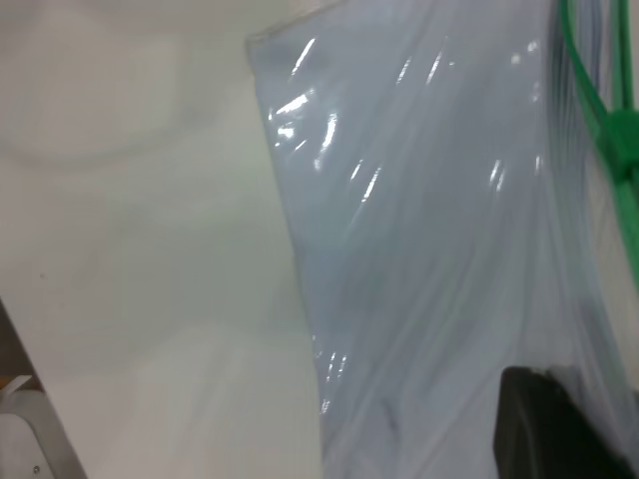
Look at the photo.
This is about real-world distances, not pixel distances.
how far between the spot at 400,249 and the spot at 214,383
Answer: Approx. 12.5 centimetres.
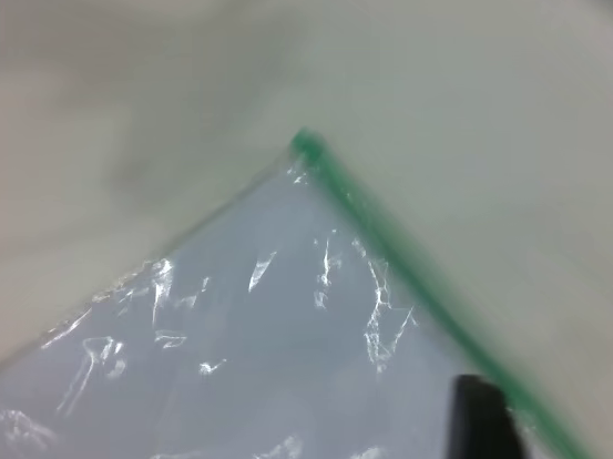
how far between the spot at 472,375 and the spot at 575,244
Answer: Approx. 9.2 centimetres.
